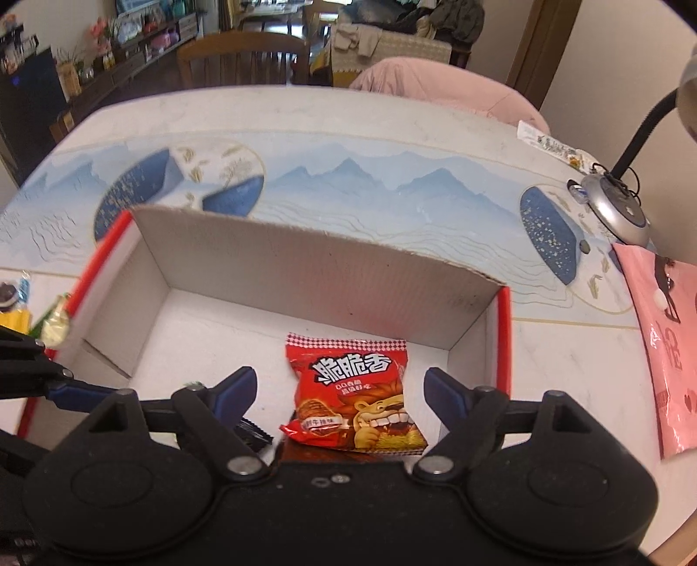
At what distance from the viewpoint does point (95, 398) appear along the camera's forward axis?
0.135 metres

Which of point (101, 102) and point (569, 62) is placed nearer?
point (569, 62)

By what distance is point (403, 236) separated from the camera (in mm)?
348

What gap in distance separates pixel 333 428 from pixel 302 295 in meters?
0.107

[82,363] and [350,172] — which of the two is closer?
[82,363]

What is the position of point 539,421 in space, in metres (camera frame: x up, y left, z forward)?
(-0.033, -0.052, 0.070)

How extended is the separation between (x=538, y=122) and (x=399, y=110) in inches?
13.39

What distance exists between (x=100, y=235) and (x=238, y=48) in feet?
2.696

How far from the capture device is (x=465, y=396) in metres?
0.097

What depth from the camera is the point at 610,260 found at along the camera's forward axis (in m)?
0.369

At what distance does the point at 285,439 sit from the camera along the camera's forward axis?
20.3 cm

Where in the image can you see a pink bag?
[667, 340]

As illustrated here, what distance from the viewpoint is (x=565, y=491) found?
4.1 centimetres

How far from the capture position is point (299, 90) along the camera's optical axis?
20.70 inches

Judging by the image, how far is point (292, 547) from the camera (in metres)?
0.037

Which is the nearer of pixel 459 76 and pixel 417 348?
pixel 417 348

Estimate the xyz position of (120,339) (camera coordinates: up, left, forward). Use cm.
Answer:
(-3.5, 18.0, 21.8)

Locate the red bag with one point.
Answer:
[353,392]

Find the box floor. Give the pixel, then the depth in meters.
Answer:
(205, 344), 0.264 meters

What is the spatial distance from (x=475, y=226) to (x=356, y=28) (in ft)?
5.614
